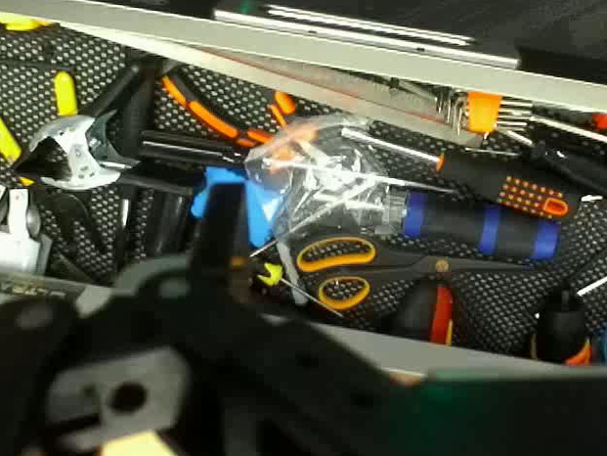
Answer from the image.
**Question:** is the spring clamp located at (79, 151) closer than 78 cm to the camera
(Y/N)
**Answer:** Y.

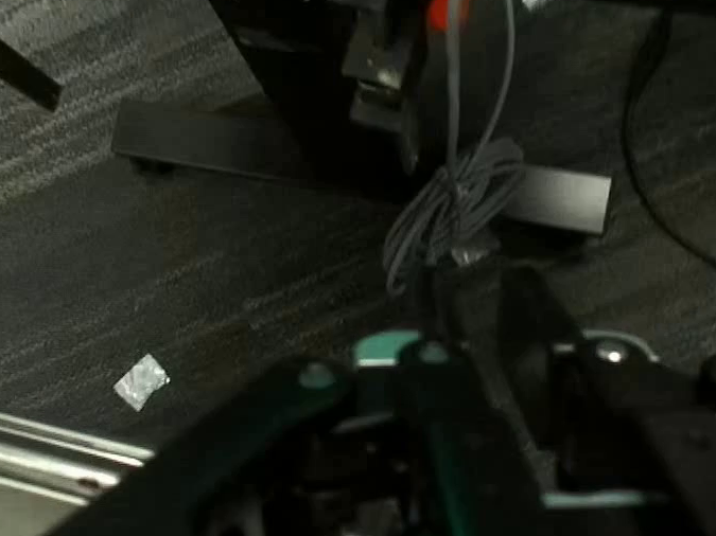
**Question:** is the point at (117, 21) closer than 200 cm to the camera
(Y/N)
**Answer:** Y.

